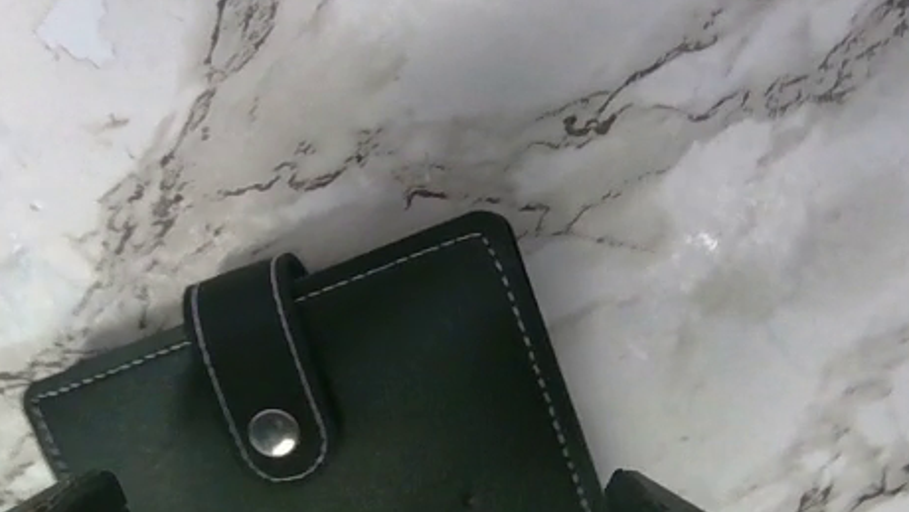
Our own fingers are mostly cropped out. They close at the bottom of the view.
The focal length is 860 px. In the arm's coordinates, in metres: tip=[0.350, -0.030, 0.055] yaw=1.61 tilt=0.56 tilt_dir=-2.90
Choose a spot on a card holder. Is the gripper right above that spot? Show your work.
Card holder: pixel (380, 475)
Spot straight below the gripper: (379, 440)
Error right in the picture: about 0.000 m
Error up in the picture: about -0.008 m
Picture right, in the arm's axes = (cos(yaw), sin(yaw)) = (cos(1.61), sin(1.61)) = (-0.039, 0.999)
Picture up, in the arm's axes = (-sin(yaw), cos(yaw)) = (-0.999, -0.039)
Move = error right * picture right + error up * picture up = 0.000 * (-0.039, 0.999) + (-0.008) * (-0.999, -0.039) = (0.008, 0.000) m
Target = tip + move = (0.350, -0.030) + (0.008, 0.000) = (0.358, -0.030) m
Distance to move = sqrt(0.008^2 + 0.000^2) = 0.008 m
Lined up (within 0.02 m)? 0.008 < 0.02, so yes
